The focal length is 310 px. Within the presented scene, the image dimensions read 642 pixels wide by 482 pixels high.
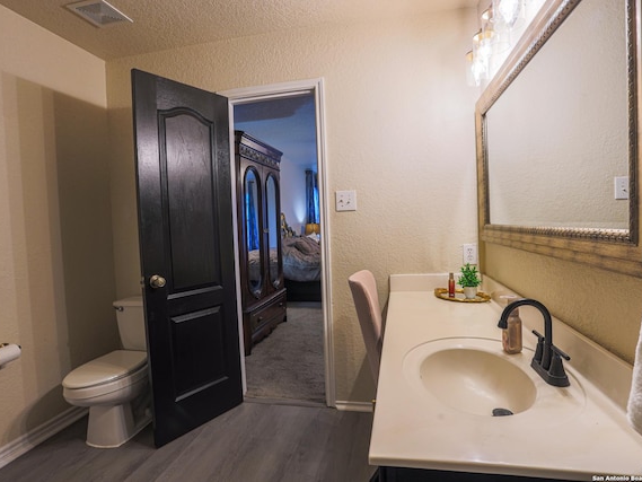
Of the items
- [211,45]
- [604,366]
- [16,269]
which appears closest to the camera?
[604,366]

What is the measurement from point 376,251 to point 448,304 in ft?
1.76

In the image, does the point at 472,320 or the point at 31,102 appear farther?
the point at 31,102

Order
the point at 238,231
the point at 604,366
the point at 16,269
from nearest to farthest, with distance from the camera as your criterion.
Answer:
the point at 604,366 → the point at 16,269 → the point at 238,231

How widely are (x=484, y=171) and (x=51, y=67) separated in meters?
2.66

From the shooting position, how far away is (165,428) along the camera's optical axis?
1.75 m

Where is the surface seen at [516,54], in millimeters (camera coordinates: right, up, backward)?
(739, 704, -1169)

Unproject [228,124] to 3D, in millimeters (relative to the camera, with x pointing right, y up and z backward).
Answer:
(-608, 767, -2088)

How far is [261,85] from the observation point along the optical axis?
203 centimetres

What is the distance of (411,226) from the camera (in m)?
1.88

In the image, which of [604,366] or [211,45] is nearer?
[604,366]

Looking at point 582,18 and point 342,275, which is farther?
point 342,275

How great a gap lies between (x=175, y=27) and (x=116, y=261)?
1.63 metres

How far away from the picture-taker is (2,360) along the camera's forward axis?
162 centimetres

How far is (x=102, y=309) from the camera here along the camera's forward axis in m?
2.26

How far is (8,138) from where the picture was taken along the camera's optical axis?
1.76m

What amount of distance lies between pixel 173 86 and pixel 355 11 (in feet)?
3.71

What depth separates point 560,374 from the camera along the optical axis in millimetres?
778

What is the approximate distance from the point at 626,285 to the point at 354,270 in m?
1.33

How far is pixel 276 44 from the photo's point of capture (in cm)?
200

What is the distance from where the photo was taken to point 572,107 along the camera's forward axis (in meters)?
0.85

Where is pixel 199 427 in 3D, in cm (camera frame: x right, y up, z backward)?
(-73, -111, -190)

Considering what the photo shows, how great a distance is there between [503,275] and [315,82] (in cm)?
154
